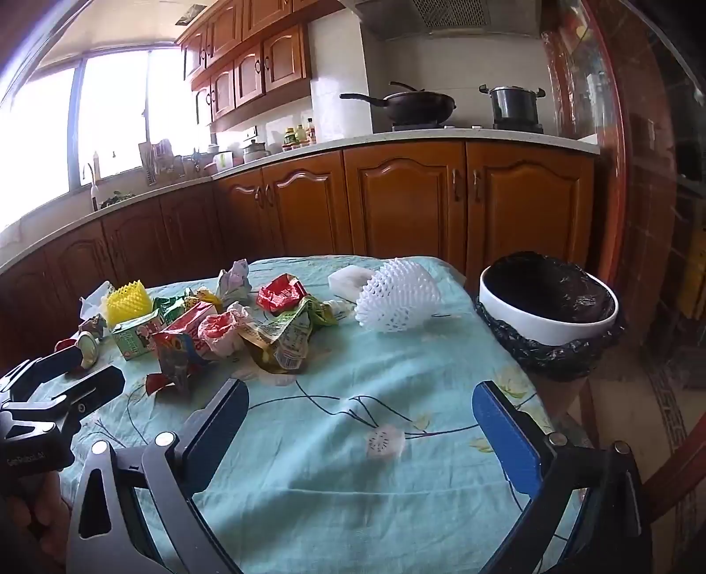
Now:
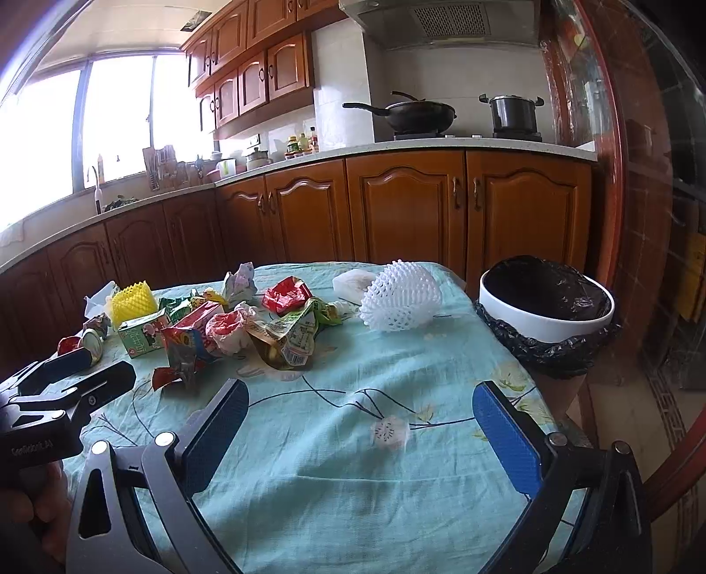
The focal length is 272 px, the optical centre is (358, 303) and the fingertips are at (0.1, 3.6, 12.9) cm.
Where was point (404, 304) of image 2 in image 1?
[401, 304]
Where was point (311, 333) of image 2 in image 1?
[305, 335]
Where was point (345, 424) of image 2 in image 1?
[338, 434]
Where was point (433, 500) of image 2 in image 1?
[426, 515]
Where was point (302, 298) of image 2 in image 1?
[297, 297]
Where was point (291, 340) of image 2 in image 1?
[284, 343]
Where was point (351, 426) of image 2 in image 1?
[344, 436]
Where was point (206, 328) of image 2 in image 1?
[198, 330]
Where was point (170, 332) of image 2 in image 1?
[161, 337]
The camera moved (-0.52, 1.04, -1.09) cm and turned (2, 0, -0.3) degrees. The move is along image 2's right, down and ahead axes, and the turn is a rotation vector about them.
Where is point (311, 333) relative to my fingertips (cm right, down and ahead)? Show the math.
In image 1: (305, 335)
Lens distortion: small
Corrected for the turn = (305, 335) rotated by (-2, 0, 0.3) degrees = (305, 344)
Shift in y = 344 - 333 = 11 px
Pixels from centre = 344 - 303 = 41 px
Depth = (focal length * move down - pixels from centre * move ahead) / shift = (272 * 1.04 - 41 * (-1.09)) / 11 = (282.88 - (-44.69)) / 11 = 327.57 / 11 = 29.8 cm
Right of the camera = (x - centre x) * depth / focal length = (311 - 358) * 29.8 / 272 = -5.1 cm
Down from the camera = (y - centre y) * depth / focal length = (333 - 303) * 29.8 / 272 = 3.3 cm
Offset = (right, down, depth) - fingertips = (-5.1, 3.3, 29.8) - (0.1, 3.6, 12.9) = (-5.2, -0.3, 16.9) cm
Would closing now pinch that exact spot? no
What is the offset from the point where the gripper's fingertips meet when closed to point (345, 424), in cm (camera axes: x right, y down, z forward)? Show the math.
In image 1: (338, 434)
Lens distortion: too large to triangulate
Estimated depth ~ 18.0 cm
Right of the camera ~ -0.9 cm
Down from the camera ~ 8.6 cm
Offset = (right, down, depth) - fingertips = (-0.9, 8.6, 18.0) - (0.1, 3.6, 12.9) = (-1.0, 5.0, 5.1) cm
Would closing now pinch that exact spot? no
